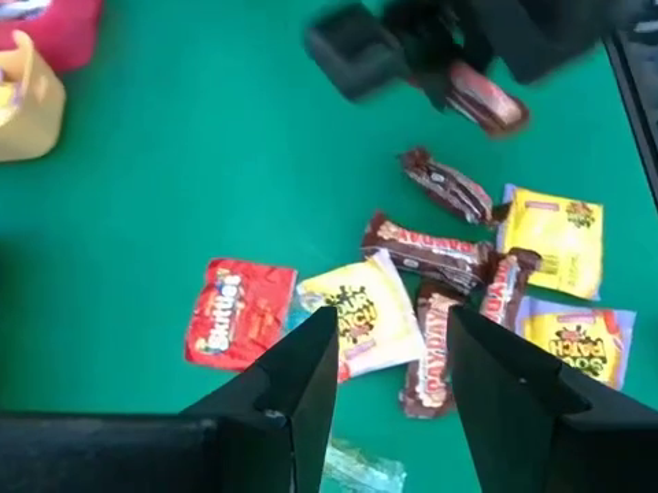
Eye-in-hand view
the red packet at (x=241, y=308) width - 7.2 cm
depth to the yellow packet at (x=553, y=225) - 33.3 cm
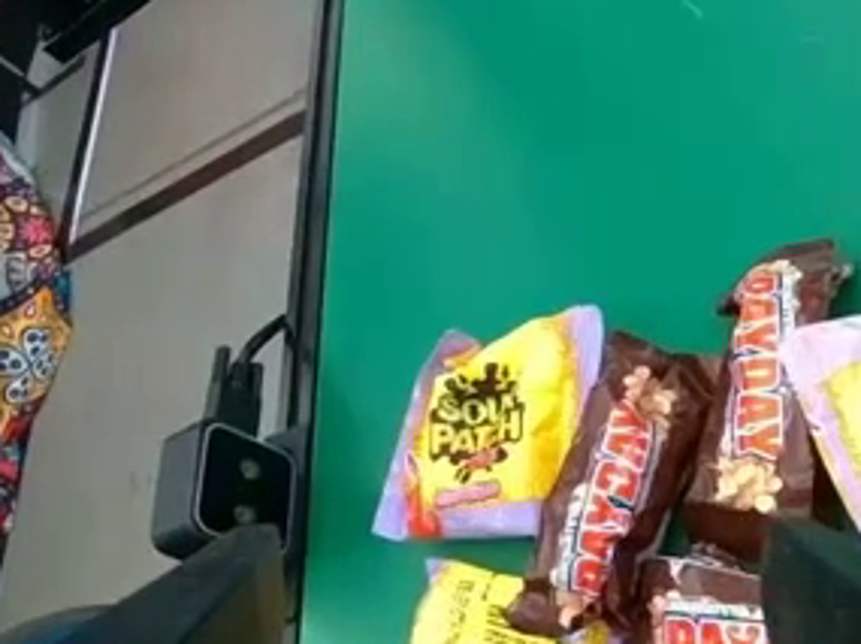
the dark brown candy bar at (x=614, y=491) width - 3.2 cm
depth to the brown PayDay bar at (x=702, y=636) - 24.2 cm
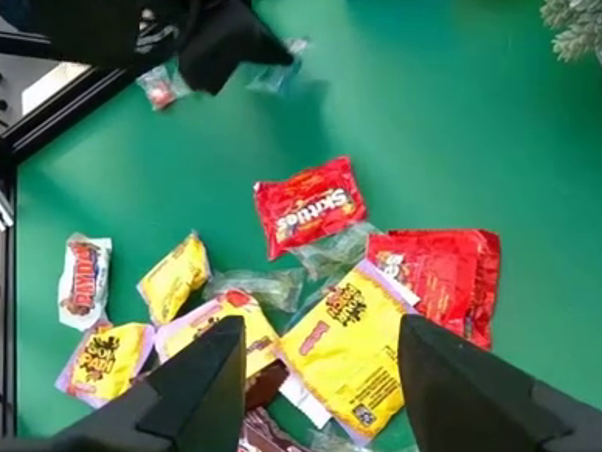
the candy at (x=309, y=205) width - 8.0 cm
depth to the candy at (x=309, y=205) - 39.3 cm
